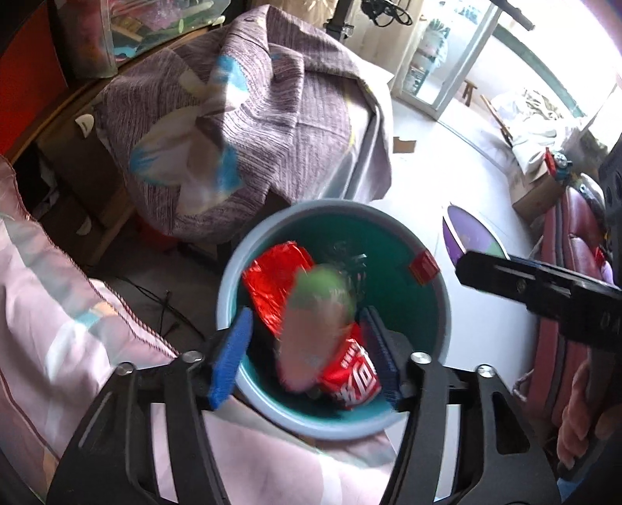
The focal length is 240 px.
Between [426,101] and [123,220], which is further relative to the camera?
[426,101]

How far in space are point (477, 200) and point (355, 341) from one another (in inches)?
47.00

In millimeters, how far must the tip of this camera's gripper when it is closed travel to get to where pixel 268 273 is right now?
108

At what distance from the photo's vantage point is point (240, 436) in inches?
4.47

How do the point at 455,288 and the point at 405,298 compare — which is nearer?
the point at 405,298

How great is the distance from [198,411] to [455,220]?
0.515ft

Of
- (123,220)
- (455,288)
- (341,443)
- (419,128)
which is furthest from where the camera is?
(419,128)

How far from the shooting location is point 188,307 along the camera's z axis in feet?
1.872

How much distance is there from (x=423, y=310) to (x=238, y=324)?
0.753 feet

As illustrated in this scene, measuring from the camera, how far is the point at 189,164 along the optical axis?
0.180 m

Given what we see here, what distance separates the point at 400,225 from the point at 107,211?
595mm

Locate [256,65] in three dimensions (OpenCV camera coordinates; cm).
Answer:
(-4.8, -18.9, 18.3)

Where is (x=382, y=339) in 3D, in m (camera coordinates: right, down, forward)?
(0.031, 0.034, 0.087)

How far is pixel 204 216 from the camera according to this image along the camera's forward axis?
0.653 ft

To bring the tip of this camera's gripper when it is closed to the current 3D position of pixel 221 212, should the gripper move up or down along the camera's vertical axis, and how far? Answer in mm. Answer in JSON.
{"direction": "up", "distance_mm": 71}

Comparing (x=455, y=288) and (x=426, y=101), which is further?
(x=426, y=101)

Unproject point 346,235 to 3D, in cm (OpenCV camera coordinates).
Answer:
(4.8, -2.0, 26.8)

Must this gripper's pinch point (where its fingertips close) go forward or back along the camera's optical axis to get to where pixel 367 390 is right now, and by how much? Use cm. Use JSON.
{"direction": "forward", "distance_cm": 6.0}

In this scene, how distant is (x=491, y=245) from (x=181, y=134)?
27.4 centimetres

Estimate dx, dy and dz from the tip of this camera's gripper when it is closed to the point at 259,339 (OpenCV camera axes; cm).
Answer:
(-4.6, 5.5, 10.3)

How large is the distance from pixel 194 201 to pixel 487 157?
71.58 inches

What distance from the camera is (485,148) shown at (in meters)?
1.253

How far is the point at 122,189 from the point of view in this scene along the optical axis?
1.420 feet

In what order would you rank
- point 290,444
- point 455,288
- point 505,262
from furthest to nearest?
point 455,288 > point 290,444 > point 505,262

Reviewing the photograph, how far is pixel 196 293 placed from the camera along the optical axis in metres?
0.589

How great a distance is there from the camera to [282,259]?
0.233 metres

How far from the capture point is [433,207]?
0.885 meters
